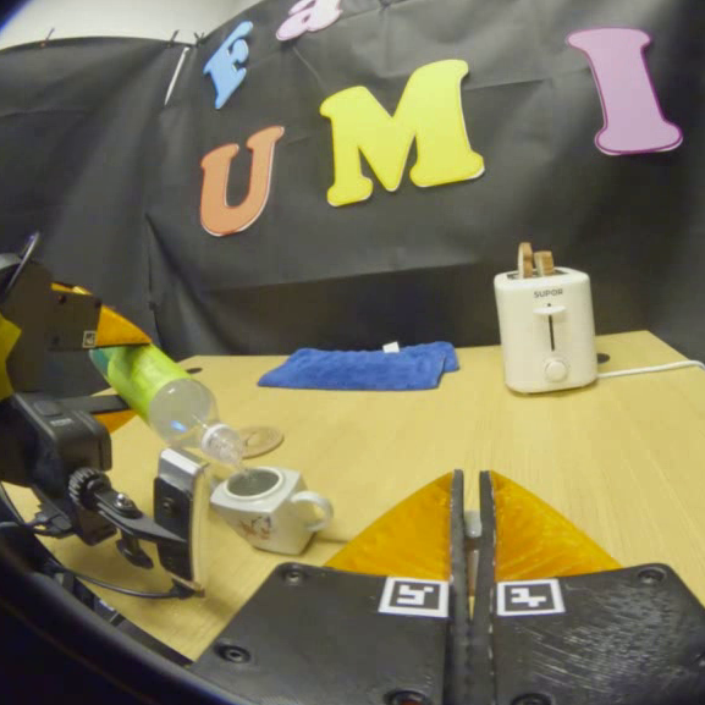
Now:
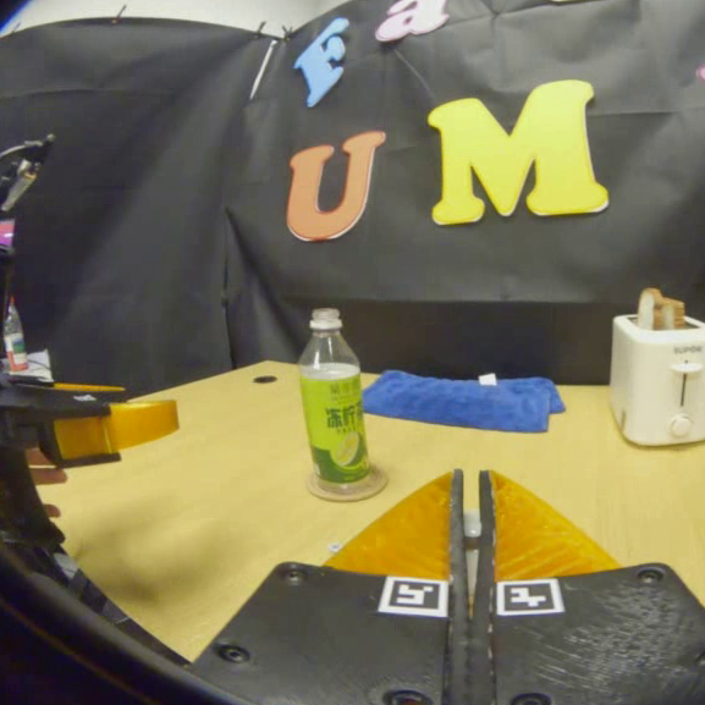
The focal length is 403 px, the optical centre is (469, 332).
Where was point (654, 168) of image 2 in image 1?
[526, 132]
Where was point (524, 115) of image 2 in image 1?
[405, 96]
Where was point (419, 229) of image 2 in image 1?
[317, 212]
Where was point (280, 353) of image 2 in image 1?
[206, 346]
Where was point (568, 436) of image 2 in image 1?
[457, 391]
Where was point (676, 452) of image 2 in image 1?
[558, 398]
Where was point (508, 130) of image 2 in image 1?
[391, 111]
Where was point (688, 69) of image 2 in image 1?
[560, 37]
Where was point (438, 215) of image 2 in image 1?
[332, 198]
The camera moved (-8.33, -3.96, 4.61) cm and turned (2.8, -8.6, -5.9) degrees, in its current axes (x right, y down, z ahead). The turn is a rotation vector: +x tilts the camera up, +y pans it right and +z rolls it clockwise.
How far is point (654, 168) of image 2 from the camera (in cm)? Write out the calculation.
In image 1: (526, 132)
Lens distortion: too large to triangulate
Depth: about 62.8 cm
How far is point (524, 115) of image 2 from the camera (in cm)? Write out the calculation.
In image 1: (405, 96)
Lens distortion: too large to triangulate
Depth: about 73.5 cm
